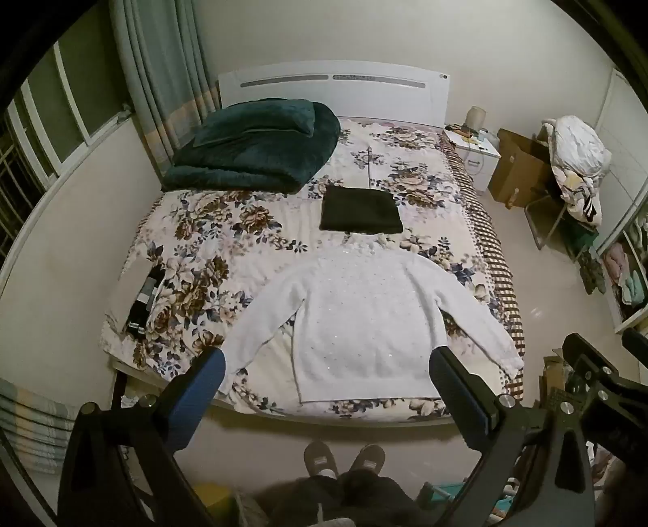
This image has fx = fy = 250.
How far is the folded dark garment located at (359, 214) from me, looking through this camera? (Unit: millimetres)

935 mm from the camera.

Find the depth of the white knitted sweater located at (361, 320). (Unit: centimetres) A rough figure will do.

Around 73 cm.

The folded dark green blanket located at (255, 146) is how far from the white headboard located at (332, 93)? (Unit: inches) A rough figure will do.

About 37 in, straight-line.

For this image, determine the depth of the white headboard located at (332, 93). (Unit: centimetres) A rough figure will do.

Close to 149 cm.

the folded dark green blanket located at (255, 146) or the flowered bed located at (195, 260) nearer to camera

Pretty sure it's the flowered bed.

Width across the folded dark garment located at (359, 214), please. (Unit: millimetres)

Probably around 309 mm.

